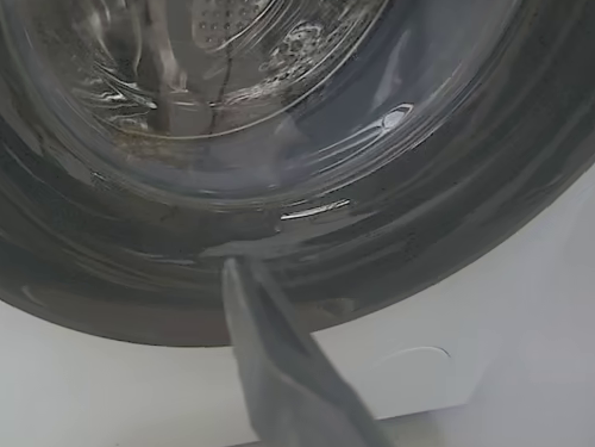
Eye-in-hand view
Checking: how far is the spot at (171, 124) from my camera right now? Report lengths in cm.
Roughly 41.0 centimeters from the viewpoint.

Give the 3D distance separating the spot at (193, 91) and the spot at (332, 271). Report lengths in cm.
Estimated: 16.1 centimeters.

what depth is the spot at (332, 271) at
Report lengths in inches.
It's roughly 17.3 inches from the lens.

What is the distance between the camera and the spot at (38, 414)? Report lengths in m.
0.461 meters, roughly.

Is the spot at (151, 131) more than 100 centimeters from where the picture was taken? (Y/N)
N

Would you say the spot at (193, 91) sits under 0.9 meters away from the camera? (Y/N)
Y

